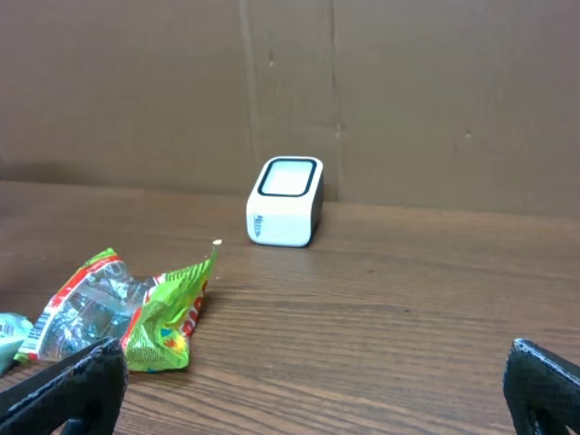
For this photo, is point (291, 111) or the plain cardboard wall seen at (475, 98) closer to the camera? the plain cardboard wall seen at (475, 98)
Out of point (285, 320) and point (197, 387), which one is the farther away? point (285, 320)
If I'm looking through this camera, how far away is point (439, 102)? 542 millimeters
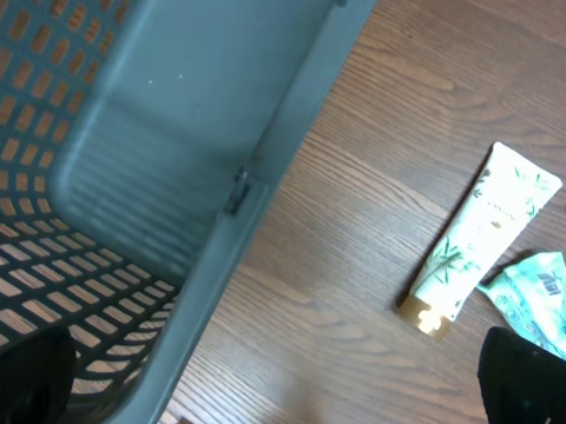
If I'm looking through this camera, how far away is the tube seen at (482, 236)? 389 millimeters
